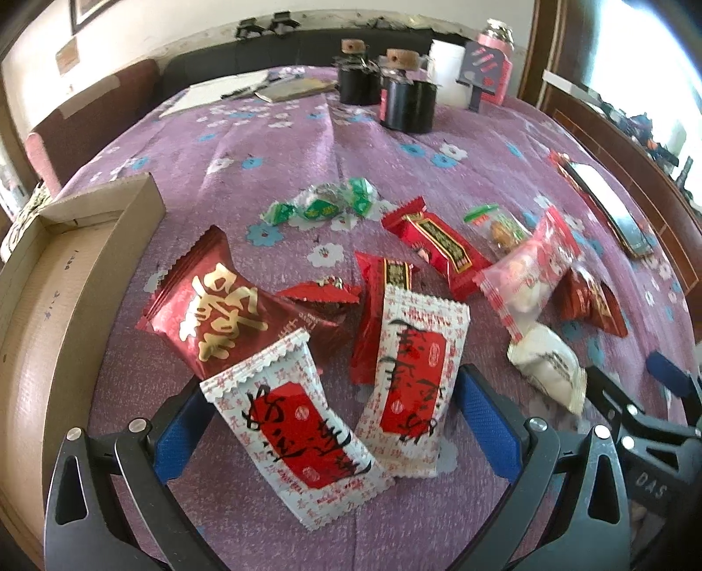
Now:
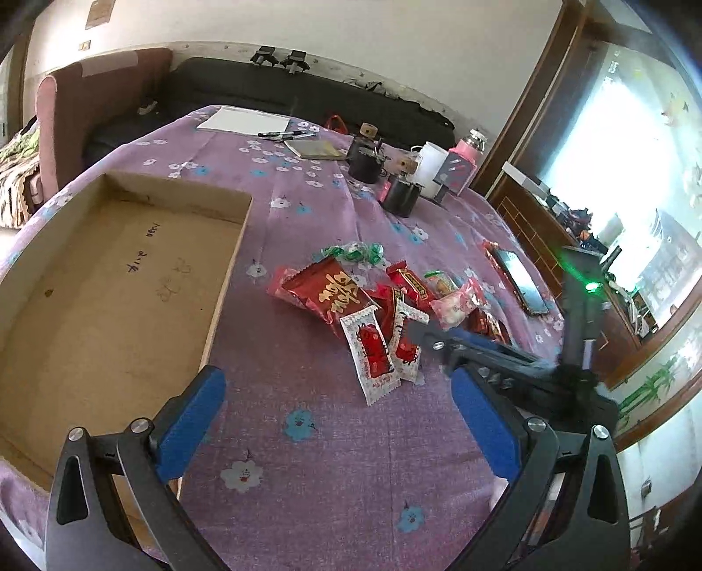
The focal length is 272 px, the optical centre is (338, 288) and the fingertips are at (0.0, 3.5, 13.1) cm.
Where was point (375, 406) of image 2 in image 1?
[331, 529]
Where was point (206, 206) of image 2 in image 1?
[116, 209]
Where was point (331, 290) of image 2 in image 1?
[199, 312]
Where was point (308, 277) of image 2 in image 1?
[173, 287]
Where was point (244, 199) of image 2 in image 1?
[139, 184]
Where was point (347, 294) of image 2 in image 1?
[233, 313]
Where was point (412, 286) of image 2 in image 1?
[437, 245]
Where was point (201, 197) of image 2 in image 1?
[107, 201]
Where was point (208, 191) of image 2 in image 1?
[110, 190]
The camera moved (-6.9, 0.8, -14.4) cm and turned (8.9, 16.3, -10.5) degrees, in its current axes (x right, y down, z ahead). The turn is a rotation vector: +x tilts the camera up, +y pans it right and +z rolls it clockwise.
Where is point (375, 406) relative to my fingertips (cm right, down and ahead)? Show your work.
Same point in image 1: (331, 529)
Lens distortion: too large to triangulate
Depth ≈ 19.7 cm
Right of the camera ≈ 2.9 cm
Down from the camera ≈ 9.2 cm
Offset = (right, down, depth) - fingertips = (2.9, 9.2, 19.7) - (0.0, 3.5, 13.1) = (2.9, 5.7, 6.6) cm
Would closing now pinch that exact spot? no
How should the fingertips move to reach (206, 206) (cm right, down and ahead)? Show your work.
Same point in image 1: (116, 209)
Lens distortion: too large to triangulate
Depth ≈ 26.5 cm
Right of the camera ≈ -14.5 cm
Down from the camera ≈ -9.0 cm
Offset = (right, down, depth) - fingertips = (-14.5, -9.0, 26.5) - (0.0, 3.5, 13.1) = (-14.5, -12.5, 13.4) cm
Would closing now pinch that exact spot? no
